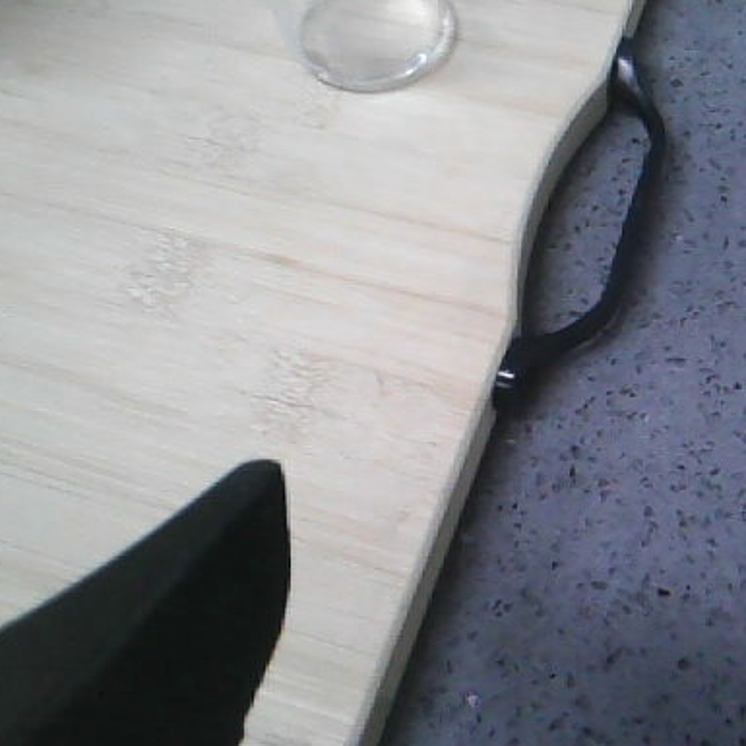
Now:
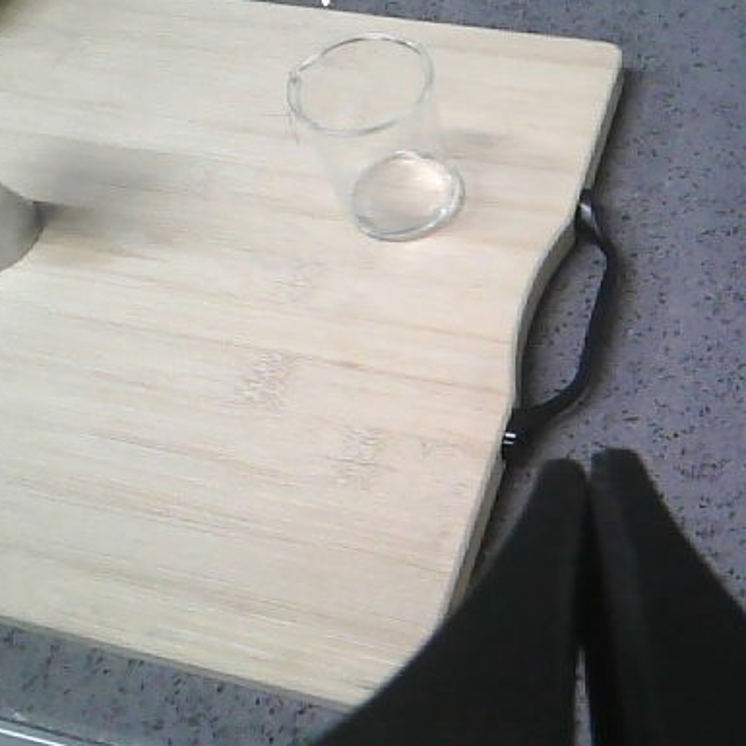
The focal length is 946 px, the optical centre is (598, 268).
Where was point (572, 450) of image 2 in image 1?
[592, 398]
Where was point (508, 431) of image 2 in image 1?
[504, 368]
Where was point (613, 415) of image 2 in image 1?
[651, 352]
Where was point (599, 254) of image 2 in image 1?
[640, 130]
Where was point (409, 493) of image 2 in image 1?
[356, 451]
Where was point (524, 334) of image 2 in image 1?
[531, 232]
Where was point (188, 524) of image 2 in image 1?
[34, 476]
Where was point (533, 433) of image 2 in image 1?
[539, 372]
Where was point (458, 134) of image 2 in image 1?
out of view
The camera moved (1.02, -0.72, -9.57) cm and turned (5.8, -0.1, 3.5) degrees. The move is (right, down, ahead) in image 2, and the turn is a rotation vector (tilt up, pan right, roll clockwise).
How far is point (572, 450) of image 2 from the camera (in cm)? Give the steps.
In image 1: (592, 398)
Lens distortion: small
Without the rotation = (592, 398) rotated by (-5.8, 0.1, -3.5) degrees = (605, 497)
Shift in y = 497 - 450 = 47 px
Pixels from centre = 497 - 268 = 229 px
Depth = (focal length * move down - pixels from centre * move ahead) / shift = (946 * (-0.72) - 229 * (-9.57)) / 47 = (-681.12 - (-2191.53)) / 47 = 1510.41 / 47 = 32.1 cm
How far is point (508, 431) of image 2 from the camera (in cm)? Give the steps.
In image 1: (504, 368)
Lens distortion: small
Without the rotation = (504, 368) rotated by (-5.8, 0.1, -3.5) degrees = (513, 472)
Shift in y = 472 - 431 = 41 px
Pixels from centre = 472 - 268 = 204 px
Depth = (focal length * move down - pixels from centre * move ahead) / shift = (946 * (-0.72) - 204 * (-9.57)) / 41 = (-681.12 - (-1952.28)) / 41 = 1271.16 / 41 = 31.0 cm
